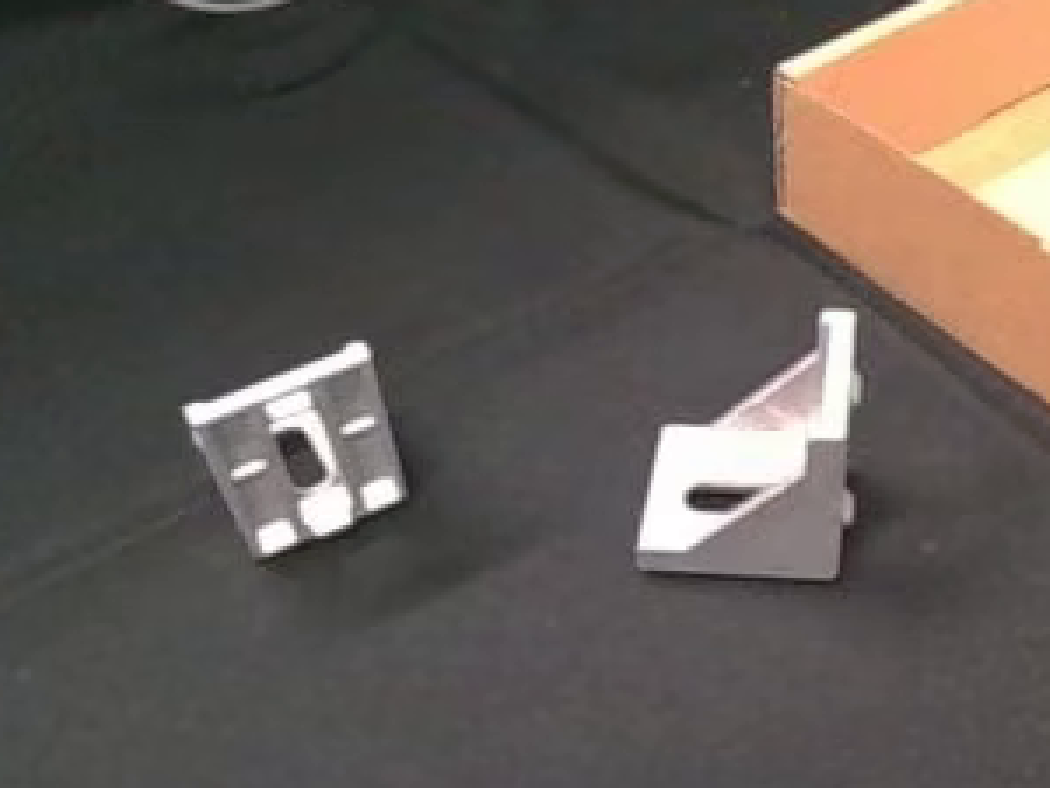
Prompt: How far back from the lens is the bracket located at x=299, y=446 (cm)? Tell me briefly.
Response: From where the picture was taken, the bracket located at x=299, y=446 is about 27.3 cm away.

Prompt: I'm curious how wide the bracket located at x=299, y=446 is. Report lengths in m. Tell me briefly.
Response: To grasp the bracket located at x=299, y=446, the gripper must open about 0.034 m.

